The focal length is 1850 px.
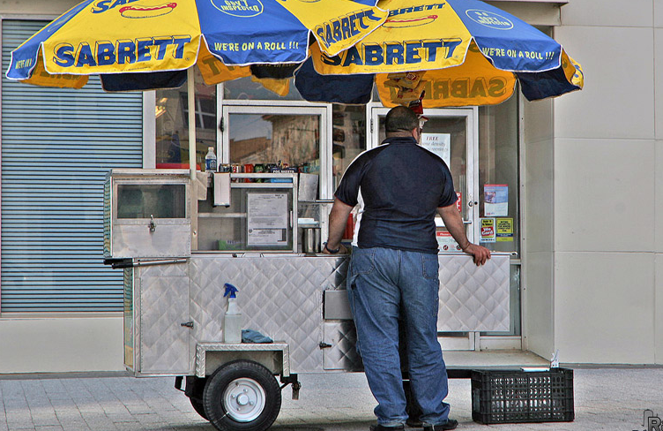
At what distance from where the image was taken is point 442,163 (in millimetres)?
12208

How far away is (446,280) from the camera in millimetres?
12580

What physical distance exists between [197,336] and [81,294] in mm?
7475

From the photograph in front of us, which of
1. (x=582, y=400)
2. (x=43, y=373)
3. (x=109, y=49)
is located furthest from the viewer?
(x=43, y=373)

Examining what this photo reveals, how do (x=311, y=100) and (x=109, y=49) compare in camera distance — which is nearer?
(x=109, y=49)

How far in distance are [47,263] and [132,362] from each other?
7477mm

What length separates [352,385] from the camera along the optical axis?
56.5ft

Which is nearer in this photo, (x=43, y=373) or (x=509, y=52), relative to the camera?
(x=509, y=52)

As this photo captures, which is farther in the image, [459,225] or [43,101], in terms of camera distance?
[43,101]

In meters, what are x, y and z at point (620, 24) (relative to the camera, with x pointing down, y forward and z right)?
(-2.07, 20.01, 3.13)

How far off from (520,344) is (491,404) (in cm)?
896

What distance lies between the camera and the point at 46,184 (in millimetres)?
19072

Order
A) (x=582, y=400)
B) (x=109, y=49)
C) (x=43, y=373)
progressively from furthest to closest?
(x=43, y=373)
(x=582, y=400)
(x=109, y=49)

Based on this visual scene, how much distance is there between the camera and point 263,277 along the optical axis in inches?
475

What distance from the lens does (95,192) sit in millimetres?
19206

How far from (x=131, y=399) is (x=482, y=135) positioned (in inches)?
281

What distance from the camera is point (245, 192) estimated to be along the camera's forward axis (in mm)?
16714

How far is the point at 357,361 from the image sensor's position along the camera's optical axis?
40.1ft

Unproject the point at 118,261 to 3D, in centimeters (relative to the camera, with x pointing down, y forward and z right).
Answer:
(30, 1188, -136)

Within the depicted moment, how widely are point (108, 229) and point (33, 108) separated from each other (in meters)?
7.53

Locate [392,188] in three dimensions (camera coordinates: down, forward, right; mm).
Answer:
(-172, 11815, 391)

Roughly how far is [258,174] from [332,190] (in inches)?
185

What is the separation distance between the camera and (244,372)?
11562 mm
